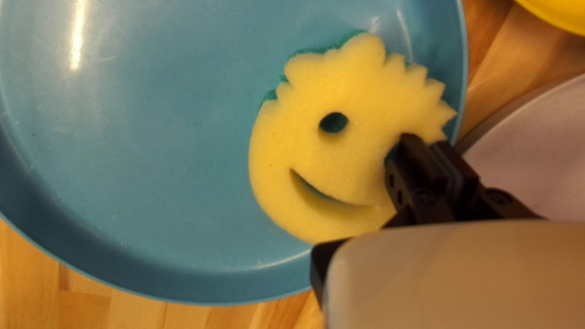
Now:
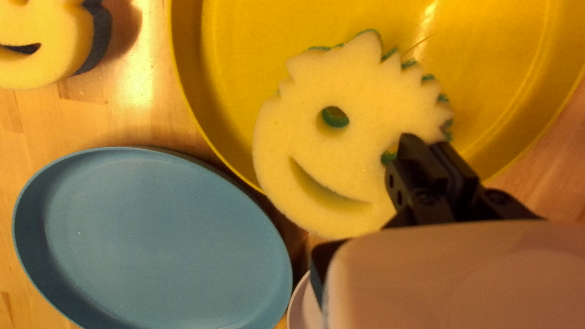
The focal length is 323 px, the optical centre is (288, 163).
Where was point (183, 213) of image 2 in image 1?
[282, 24]
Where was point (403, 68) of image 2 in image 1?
moved
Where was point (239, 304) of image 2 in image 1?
hidden
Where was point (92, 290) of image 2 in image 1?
[62, 183]
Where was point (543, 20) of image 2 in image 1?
out of view
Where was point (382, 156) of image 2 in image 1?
moved
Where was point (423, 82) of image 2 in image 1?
moved
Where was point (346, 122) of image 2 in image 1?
moved
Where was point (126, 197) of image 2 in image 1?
out of view
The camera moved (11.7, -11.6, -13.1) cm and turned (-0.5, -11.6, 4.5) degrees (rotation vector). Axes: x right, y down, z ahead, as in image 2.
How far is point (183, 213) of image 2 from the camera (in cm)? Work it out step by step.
In image 1: (282, 24)
Lens distortion: small
Corrected for the turn = (282, 24) rotated by (0.5, 11.6, -4.5) degrees = (337, 17)
Shift in y = 17 − 213 = -196 px
Pixels from centre = 17 − 163 = -146 px
Depth = (focal length × move down − pixels from centre × move ahead) ÷ shift = (323 × (-11.6) − (-146) × (-13.1)) ÷ (-196) = (-3746.8 − 1912.6) ÷ (-196) = -5659.4 ÷ (-196) = 28.9 cm
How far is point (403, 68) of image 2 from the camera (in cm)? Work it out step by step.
In image 1: it moved, so can't triangulate
Depth ≈ 14.1 cm
